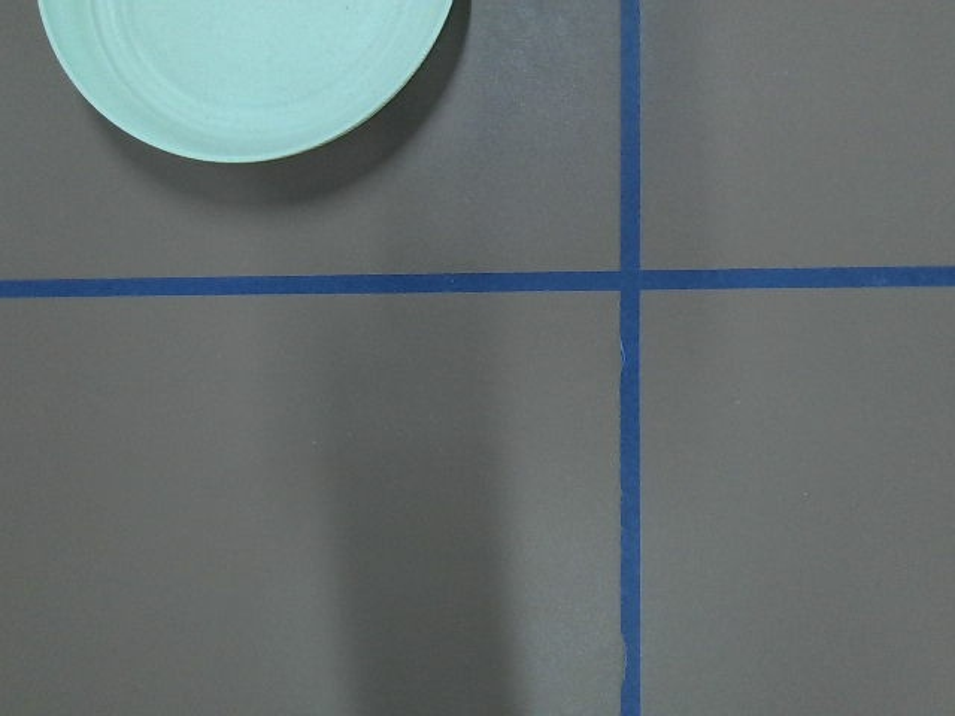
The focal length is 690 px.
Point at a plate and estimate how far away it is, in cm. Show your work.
Pixel: (217, 81)
Edges: (72, 81), (406, 81)
Apparent span = 406 - 72 = 334 px
True span ~ 17.4 cm
Depth = focal length * true span / apparent span = 690 * 17.4 / 334 = 35.9 cm
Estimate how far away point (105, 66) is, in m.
0.364
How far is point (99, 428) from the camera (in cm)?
38.6
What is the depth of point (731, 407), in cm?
35.3
